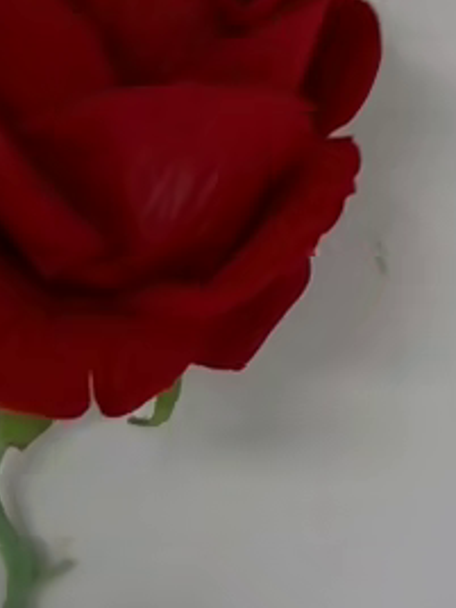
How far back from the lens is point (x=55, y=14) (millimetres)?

115 millimetres

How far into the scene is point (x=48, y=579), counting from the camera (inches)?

7.8 inches

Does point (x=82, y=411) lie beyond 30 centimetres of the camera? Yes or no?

No

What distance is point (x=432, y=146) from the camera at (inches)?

6.7 inches

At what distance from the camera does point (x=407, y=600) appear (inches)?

7.6 inches

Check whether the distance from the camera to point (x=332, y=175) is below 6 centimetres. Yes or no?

No

